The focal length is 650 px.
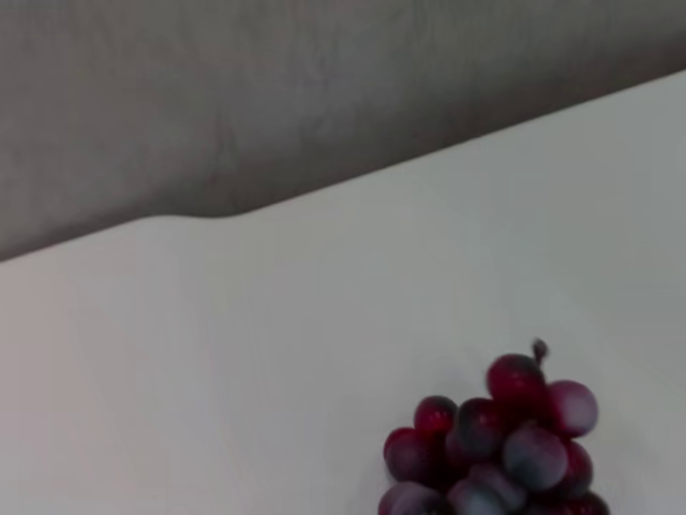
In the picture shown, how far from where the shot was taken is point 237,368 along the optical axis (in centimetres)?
30.6

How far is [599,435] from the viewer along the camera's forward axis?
268 mm

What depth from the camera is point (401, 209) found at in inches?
14.06

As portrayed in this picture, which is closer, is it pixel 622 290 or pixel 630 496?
pixel 630 496

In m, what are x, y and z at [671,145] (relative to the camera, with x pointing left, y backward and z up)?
(-0.187, -0.369, 0.064)

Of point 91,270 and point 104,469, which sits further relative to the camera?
point 91,270

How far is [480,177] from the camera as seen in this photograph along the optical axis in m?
0.367

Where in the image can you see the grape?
(504, 440)

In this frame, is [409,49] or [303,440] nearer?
[303,440]

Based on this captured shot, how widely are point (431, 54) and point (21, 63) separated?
0.682ft

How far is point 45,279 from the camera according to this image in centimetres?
35.0

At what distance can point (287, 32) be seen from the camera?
1.071ft

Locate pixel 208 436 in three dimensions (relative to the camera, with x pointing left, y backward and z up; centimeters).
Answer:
(5.6, -28.6, -7.7)

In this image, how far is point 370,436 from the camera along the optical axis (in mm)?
279

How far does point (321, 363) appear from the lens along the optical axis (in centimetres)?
30.3

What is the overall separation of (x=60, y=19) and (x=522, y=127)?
0.830ft

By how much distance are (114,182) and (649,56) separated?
34.1cm

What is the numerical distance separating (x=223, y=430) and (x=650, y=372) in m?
0.186
